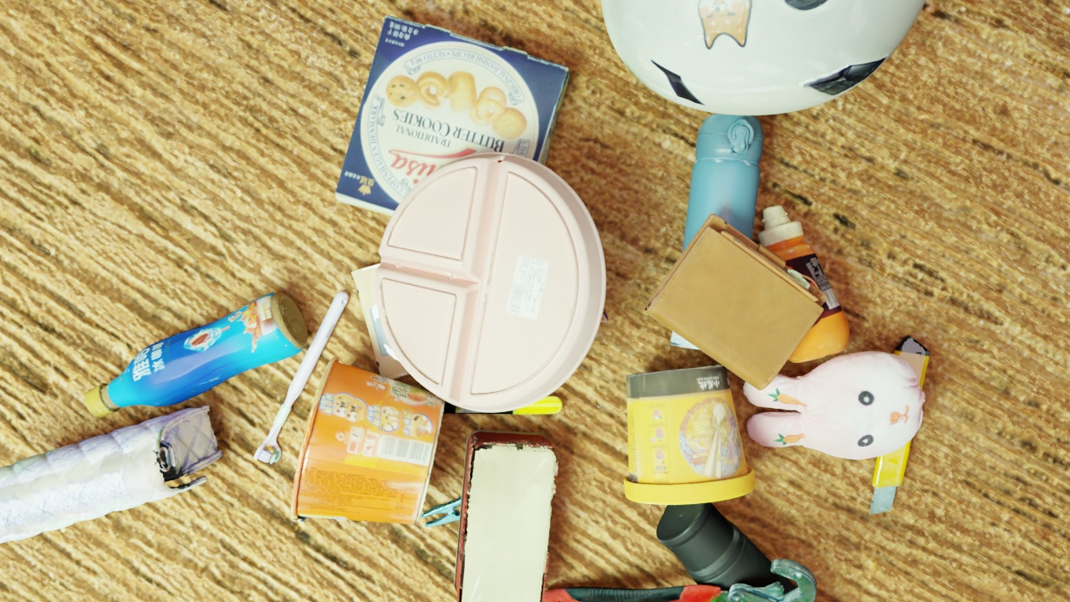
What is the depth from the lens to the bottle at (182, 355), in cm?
74.8
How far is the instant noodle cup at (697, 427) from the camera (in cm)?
71.1
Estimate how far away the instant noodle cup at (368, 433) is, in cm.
71.0
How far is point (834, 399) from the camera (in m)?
0.693
